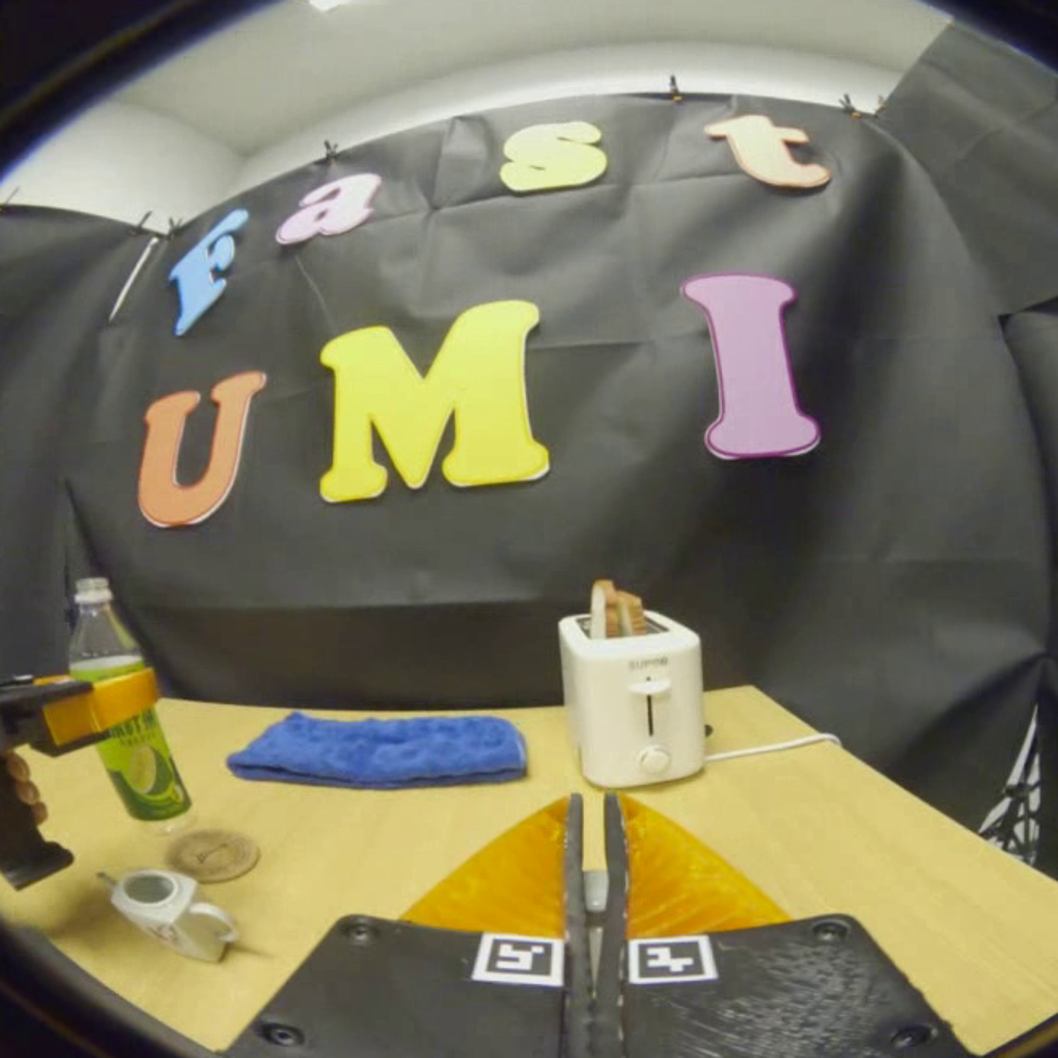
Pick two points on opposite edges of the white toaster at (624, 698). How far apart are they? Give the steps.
True span ~ 12.3 cm
Edges: (567, 703), (701, 693)
Apparent span = sqrt((701 - 567)**2 + (703 - 693)**2) = 134 px
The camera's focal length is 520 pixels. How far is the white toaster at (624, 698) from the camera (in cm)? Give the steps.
Distance from the camera = focal length * true span / apparent span = 520 * 12.3 / 134 = 47.7 cm
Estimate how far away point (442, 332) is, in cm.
68.1
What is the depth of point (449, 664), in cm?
68.3
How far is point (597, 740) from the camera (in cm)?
44.7
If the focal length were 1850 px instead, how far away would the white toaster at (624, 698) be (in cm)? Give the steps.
Distance from the camera = focal length * true span / apparent span = 1850 * 12.3 / 134 = 169.8 cm
